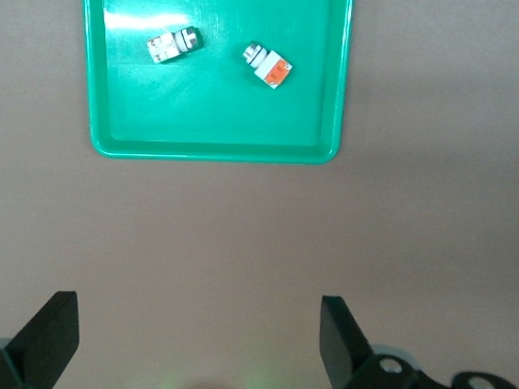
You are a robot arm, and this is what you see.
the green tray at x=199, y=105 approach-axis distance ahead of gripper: 41.4 cm.
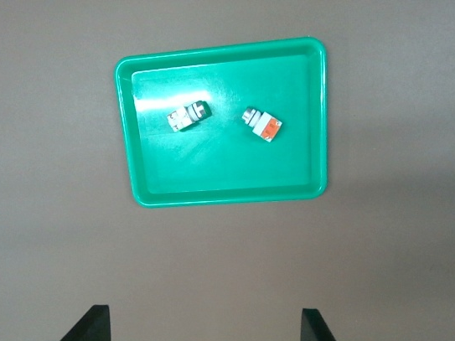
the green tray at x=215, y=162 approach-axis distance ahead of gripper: 41.8 cm.
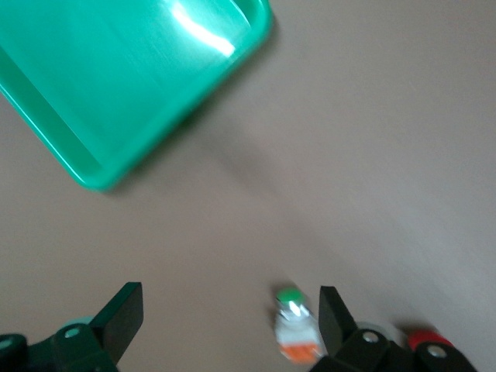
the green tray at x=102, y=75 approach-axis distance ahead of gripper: 15.5 cm.
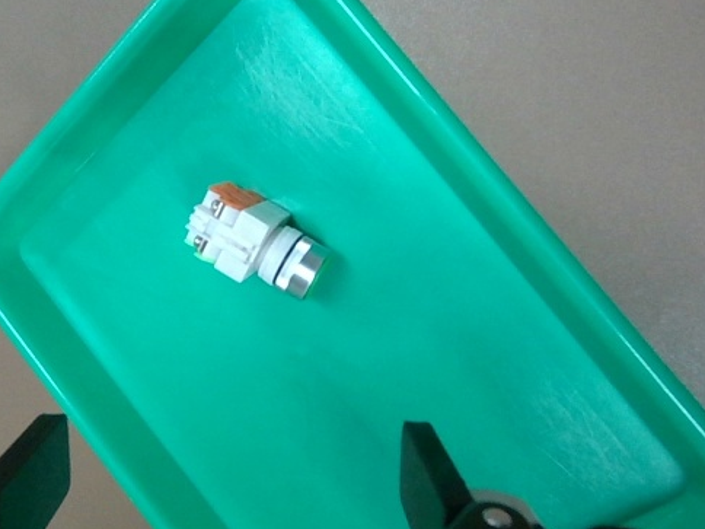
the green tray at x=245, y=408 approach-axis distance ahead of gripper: 13.4 cm.
